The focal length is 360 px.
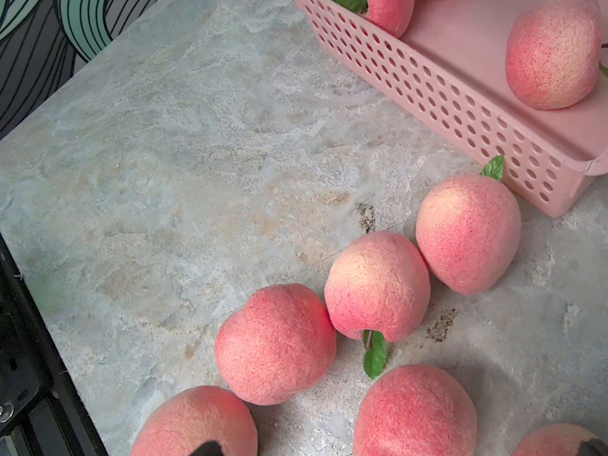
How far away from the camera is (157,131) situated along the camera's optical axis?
48.1cm

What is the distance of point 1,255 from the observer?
1.580 ft

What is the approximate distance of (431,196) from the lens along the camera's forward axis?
234 millimetres

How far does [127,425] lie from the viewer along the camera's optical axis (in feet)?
1.094

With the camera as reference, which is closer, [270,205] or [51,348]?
[270,205]

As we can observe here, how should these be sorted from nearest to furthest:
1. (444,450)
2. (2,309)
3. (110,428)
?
(444,450) → (110,428) → (2,309)

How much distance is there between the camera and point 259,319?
239 millimetres

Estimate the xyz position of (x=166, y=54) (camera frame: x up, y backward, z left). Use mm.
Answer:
(208, -539, 168)

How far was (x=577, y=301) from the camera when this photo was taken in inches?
8.47

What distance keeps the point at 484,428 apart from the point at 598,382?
82 millimetres

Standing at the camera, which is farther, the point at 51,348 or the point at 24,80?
the point at 24,80

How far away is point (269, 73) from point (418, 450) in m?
0.402

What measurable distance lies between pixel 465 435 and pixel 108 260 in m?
0.381

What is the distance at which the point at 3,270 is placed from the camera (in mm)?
467

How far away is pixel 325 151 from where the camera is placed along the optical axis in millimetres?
367

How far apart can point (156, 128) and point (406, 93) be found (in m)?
0.307

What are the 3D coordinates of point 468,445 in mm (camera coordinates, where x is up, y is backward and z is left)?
(-114, -177, -91)

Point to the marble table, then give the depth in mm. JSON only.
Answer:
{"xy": [205, 163], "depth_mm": 428}
